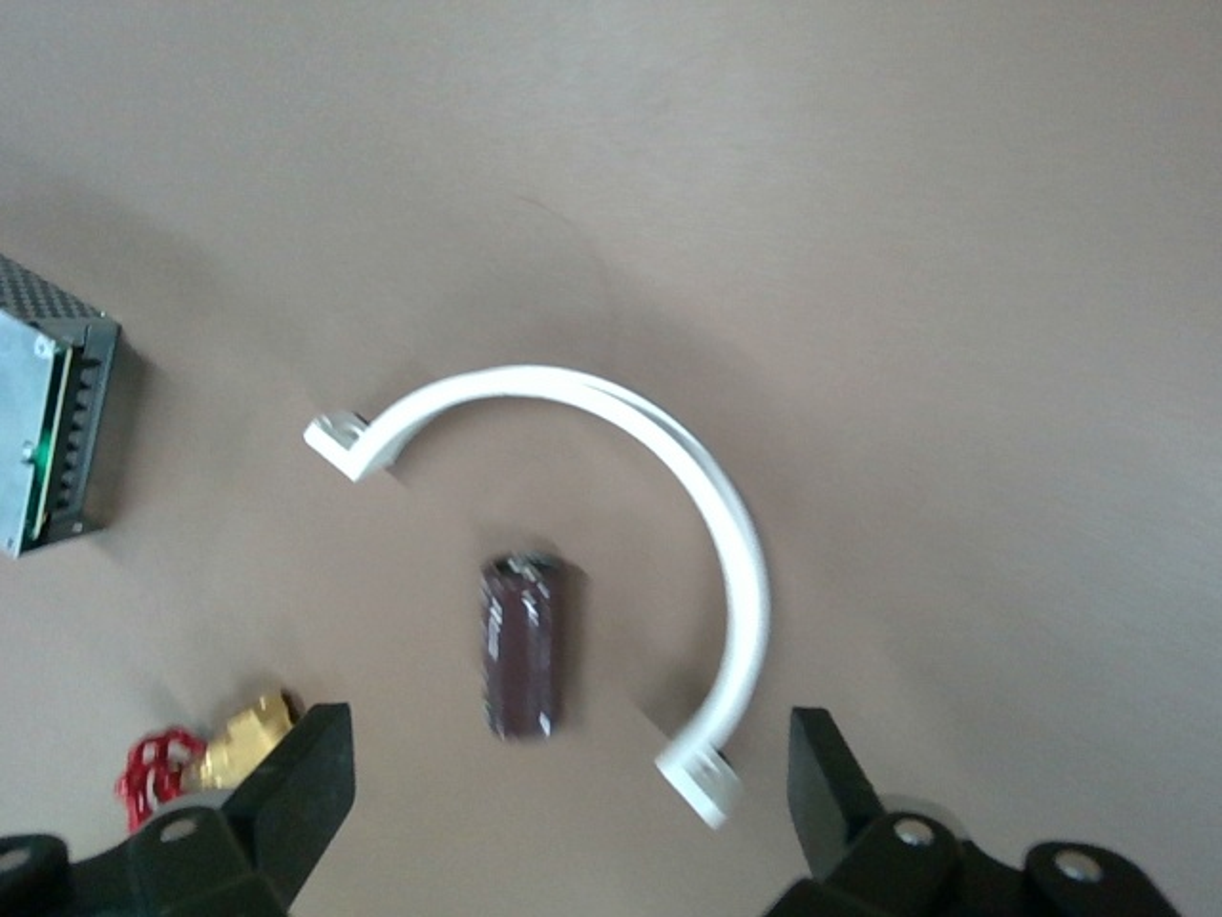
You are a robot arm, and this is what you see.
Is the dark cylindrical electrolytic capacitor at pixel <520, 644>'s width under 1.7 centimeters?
nope
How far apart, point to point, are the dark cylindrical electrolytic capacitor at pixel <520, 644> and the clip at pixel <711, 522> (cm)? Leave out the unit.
8.2
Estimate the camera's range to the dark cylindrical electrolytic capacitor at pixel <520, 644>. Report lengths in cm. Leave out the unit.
25.8
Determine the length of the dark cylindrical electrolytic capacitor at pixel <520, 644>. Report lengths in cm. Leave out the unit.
6.6
